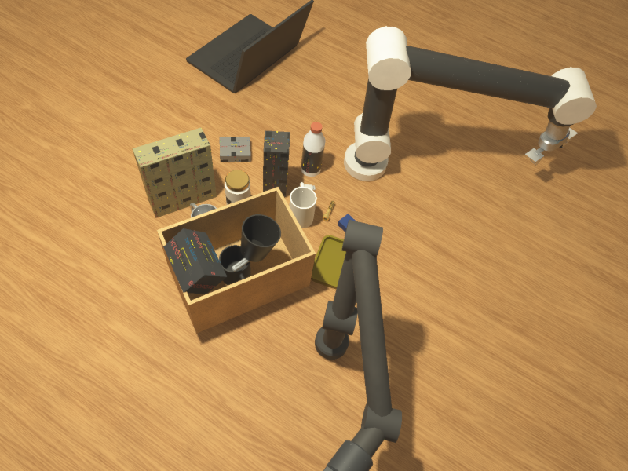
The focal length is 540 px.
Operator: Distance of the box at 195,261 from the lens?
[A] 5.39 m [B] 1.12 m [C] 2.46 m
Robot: [B]
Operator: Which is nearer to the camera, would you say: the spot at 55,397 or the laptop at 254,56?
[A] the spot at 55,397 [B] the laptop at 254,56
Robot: [A]
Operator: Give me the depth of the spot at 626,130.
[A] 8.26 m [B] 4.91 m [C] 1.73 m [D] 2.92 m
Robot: [C]
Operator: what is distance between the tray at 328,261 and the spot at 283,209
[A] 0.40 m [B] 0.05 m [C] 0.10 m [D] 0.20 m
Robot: [D]
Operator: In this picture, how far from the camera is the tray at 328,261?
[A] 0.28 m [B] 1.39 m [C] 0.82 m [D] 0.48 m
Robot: [B]
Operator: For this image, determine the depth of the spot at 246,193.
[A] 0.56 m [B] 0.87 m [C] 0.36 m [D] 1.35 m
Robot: [D]
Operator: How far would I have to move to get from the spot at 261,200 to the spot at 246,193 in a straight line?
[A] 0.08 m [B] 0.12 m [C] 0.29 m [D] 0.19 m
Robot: [A]
